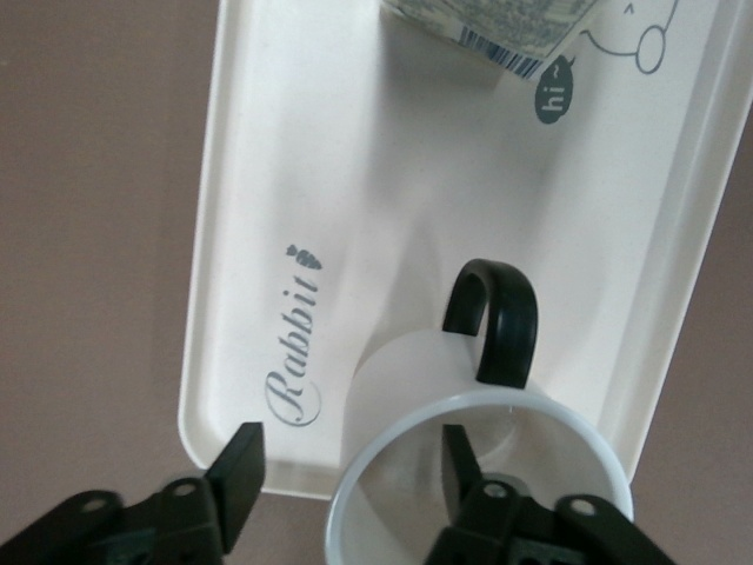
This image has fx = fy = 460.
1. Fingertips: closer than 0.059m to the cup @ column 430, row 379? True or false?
True
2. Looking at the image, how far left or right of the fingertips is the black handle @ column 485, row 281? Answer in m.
0.046 to the right
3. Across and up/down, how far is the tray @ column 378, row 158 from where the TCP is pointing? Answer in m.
0.009 to the right, then 0.115 up
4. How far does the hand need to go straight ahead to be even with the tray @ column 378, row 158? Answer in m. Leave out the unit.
0.044
